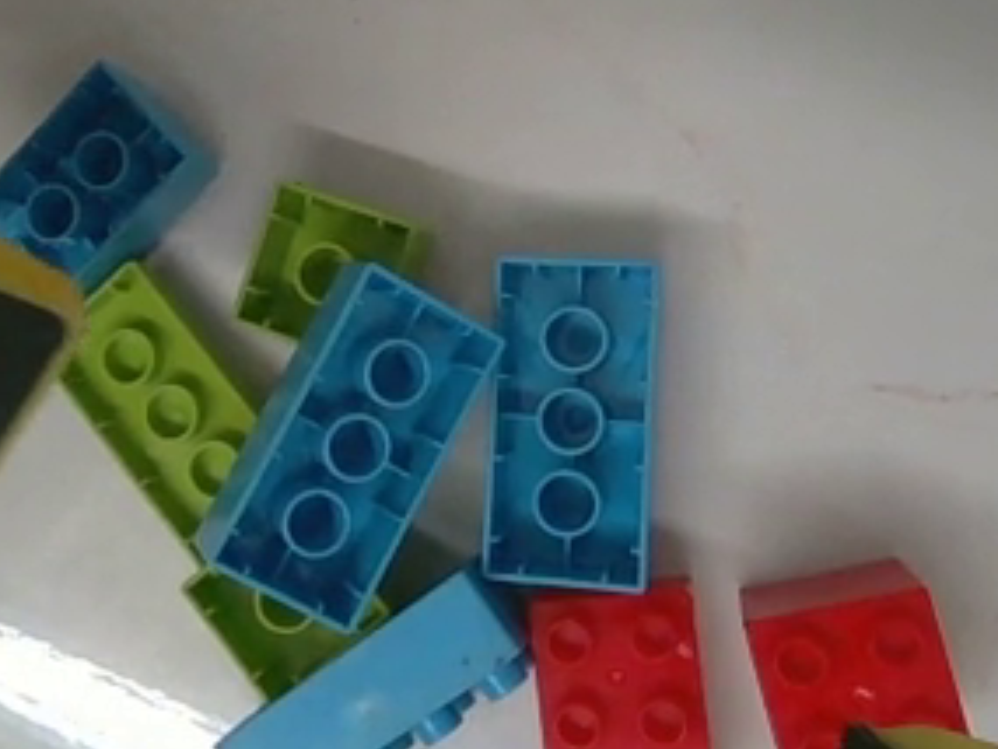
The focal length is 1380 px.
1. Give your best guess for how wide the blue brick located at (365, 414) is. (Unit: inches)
roughly 1.4 inches
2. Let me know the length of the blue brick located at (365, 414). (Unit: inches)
Around 2.5 inches long.
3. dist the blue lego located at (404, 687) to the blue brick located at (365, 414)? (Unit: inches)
It comes to 2.1 inches.
